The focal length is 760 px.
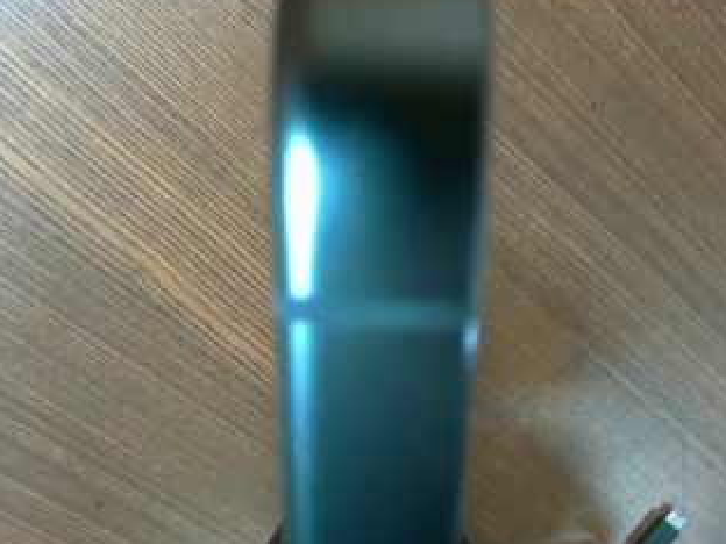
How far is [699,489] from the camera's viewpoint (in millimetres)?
371

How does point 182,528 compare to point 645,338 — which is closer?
point 182,528

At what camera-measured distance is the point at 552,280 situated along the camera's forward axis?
32.7cm

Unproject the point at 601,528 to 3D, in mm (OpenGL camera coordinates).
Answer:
(116, -125, -364)

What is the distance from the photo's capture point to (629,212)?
1.074ft

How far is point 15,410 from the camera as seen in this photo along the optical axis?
290 millimetres

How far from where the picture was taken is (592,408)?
34.6cm

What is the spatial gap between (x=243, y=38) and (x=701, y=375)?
0.257 metres

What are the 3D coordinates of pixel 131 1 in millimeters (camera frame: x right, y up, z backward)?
(-81, 95, -266)

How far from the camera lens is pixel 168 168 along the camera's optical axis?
28.2cm

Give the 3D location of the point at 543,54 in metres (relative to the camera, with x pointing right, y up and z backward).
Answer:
(0.072, 0.087, -0.303)

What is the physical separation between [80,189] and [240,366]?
0.301ft

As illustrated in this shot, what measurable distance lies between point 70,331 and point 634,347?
9.54 inches

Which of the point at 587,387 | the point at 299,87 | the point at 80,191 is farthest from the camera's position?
the point at 587,387

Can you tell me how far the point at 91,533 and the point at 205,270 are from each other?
12.0 centimetres

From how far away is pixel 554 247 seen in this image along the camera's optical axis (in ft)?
1.061

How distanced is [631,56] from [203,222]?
187mm

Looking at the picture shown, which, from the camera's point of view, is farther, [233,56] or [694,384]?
[694,384]

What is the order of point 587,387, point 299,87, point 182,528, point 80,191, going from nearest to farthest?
point 299,87
point 80,191
point 182,528
point 587,387

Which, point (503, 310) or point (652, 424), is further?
point (652, 424)

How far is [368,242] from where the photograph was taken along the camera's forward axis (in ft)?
0.152

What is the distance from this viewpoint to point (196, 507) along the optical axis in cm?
31.5

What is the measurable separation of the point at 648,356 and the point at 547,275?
0.221 ft
